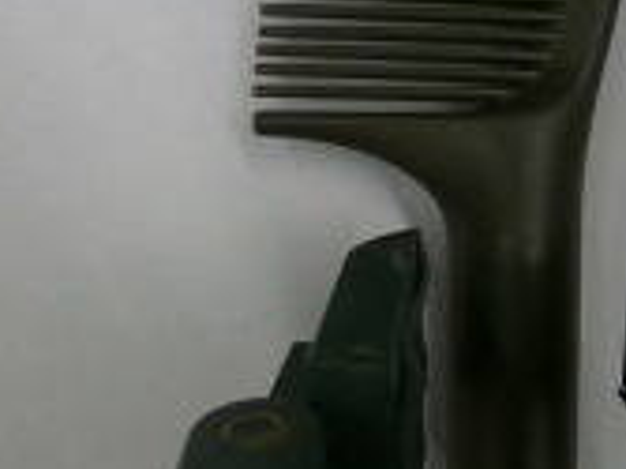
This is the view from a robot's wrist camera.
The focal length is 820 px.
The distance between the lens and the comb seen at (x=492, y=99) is 3.7 inches.
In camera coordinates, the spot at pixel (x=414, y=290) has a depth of 3.4 inches.
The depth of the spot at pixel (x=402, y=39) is 3.8 inches.
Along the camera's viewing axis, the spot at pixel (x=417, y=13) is 3.7 inches out.
